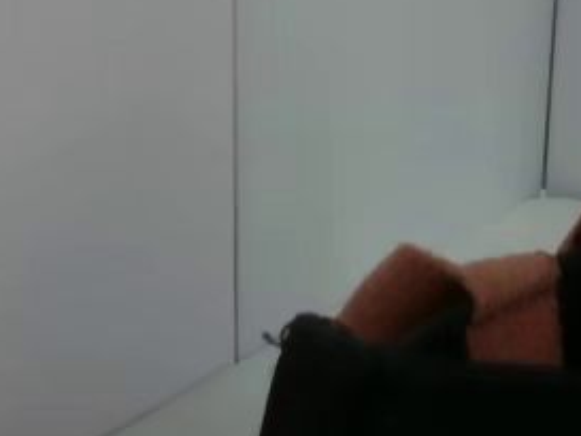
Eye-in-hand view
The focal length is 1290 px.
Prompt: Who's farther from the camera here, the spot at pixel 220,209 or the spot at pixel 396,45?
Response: The spot at pixel 396,45

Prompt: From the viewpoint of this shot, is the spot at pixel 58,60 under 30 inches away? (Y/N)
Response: Y

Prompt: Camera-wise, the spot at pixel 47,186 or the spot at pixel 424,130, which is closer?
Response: The spot at pixel 47,186

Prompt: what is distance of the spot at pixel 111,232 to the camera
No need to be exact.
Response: 22 inches

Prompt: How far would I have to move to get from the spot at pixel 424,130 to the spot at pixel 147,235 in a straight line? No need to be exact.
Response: 10 inches

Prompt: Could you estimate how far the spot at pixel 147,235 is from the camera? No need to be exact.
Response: 23 inches

